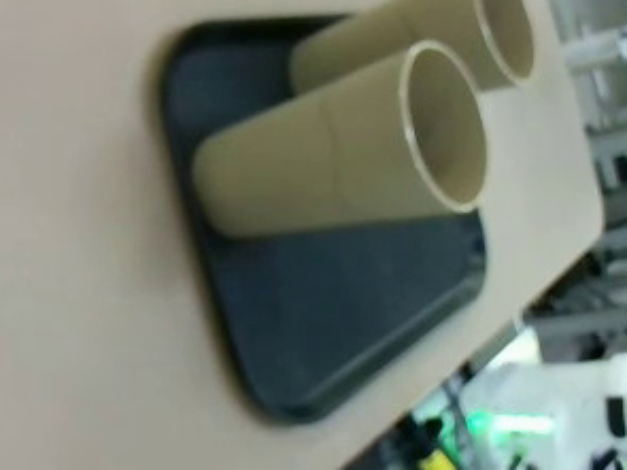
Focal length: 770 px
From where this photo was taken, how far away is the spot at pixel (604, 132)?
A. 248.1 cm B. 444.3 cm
A.
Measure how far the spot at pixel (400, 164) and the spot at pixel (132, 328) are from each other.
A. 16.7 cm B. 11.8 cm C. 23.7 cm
A.
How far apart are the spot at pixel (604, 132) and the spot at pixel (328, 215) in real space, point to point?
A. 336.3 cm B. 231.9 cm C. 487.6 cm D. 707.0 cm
B.
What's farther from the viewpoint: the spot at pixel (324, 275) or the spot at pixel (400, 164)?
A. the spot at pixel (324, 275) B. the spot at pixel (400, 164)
A.
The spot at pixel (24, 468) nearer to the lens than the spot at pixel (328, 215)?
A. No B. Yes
B.
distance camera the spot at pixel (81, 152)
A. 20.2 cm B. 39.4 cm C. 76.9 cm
B.
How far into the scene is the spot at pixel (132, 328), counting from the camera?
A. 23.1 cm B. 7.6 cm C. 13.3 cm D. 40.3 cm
D.
